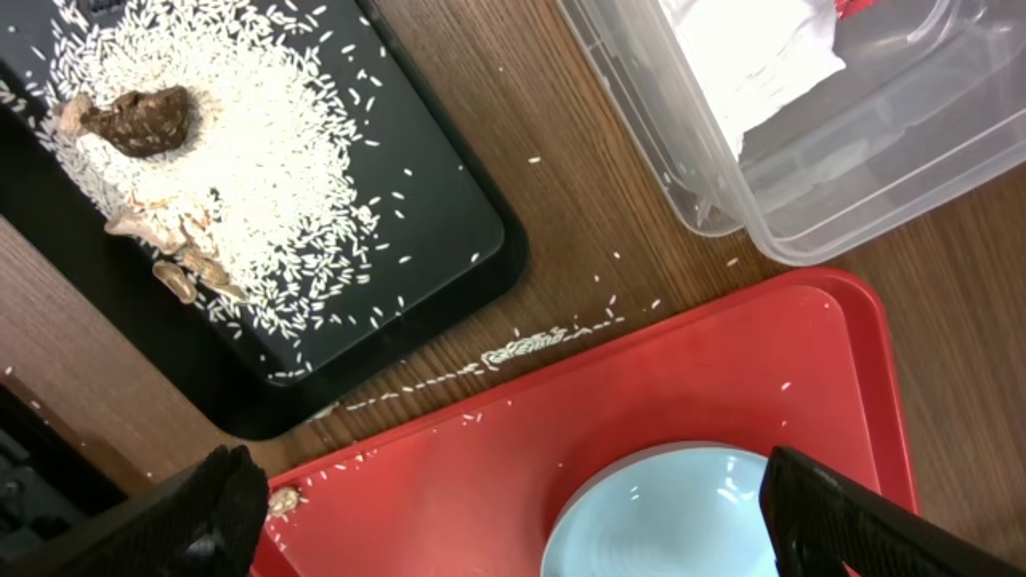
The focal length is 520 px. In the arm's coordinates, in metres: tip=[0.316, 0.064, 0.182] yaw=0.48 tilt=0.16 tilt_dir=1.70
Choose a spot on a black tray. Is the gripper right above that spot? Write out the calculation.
Black tray: pixel (446, 286)
Where the gripper would land: (493, 245)
Gap right in the picture ≈ -0.025 m
Gap up in the picture ≈ -0.023 m
Picture right, in the arm's axes = (cos(yaw), sin(yaw)) = (cos(0.48), sin(0.48)) = (0.887, 0.462)
Picture up, in the arm's axes = (-sin(yaw), cos(yaw)) = (-0.462, 0.887)
Move = gap right × picture right + gap up × picture up = -0.025 × (0.887, 0.462) + (-0.023) × (-0.462, 0.887) = (-0.012, -0.032) m
Target = tip + move = (0.316, 0.064) + (-0.012, -0.032) = (0.304, 0.032) m
Distance to move = √((-0.012)² + (-0.032)²) = 0.034 m
Lined up (within 0.02 m)? 0.034 ≥ 0.02, so no
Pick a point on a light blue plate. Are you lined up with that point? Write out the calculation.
Light blue plate: pixel (661, 520)
Where the gripper would land: (493, 245)
Gap right in the picture ≈ 0.108 m
Gap up in the picture ≈ -0.182 m
Picture right, in the arm's axes = (cos(yaw), sin(yaw)) = (cos(0.48), sin(0.48)) = (0.887, 0.462)
Picture up, in the arm's axes = (-sin(yaw), cos(yaw)) = (-0.462, 0.887)
Move = gap right × picture right + gap up × picture up = 0.108 × (0.887, 0.462) + (-0.182) × (-0.462, 0.887) = (0.180, -0.112) m
Target = tip + move = (0.316, 0.064) + (0.180, -0.112) = (0.496, -0.048) m
Distance to move = √(0.180² + (-0.112)²) = 0.212 m
Lined up (within 0.02 m)? 0.212 ≥ 0.02, so no
